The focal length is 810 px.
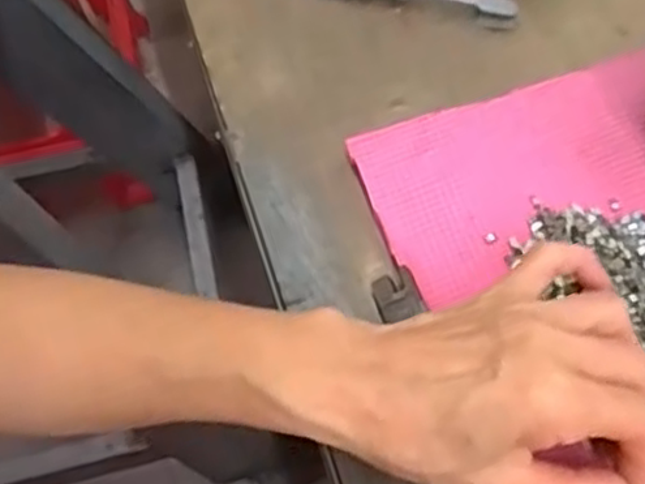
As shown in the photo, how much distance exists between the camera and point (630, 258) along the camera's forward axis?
14.93 inches

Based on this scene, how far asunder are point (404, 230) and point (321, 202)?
5.3 centimetres

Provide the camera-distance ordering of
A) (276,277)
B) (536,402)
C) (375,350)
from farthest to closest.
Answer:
(276,277) > (375,350) > (536,402)

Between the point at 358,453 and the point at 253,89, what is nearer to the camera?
the point at 358,453

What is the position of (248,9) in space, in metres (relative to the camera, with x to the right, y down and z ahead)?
(-0.045, -0.142, 0.485)

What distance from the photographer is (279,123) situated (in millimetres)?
453

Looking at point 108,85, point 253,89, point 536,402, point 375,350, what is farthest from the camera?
point 108,85

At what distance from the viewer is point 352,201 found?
1.412 feet

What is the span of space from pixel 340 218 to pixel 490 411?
0.158 meters

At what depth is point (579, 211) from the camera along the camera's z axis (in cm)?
40.1

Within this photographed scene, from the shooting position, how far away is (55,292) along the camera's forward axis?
14.13 inches

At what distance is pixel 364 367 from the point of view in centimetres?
31.8

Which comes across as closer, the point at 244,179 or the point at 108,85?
the point at 244,179

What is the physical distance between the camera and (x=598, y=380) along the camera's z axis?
0.312m

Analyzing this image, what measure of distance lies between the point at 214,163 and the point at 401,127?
68.3cm

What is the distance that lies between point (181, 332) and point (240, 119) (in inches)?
6.15

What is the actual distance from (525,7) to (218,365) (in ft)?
0.950

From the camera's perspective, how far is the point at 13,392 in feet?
1.135

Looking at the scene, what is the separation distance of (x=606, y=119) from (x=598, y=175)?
3.5 centimetres

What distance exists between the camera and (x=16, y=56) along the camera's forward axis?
76.2cm

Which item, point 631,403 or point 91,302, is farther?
point 91,302

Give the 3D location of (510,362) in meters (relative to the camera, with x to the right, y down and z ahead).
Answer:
(0.068, 0.043, 0.300)

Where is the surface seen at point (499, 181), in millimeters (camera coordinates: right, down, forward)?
(91, -31, 415)
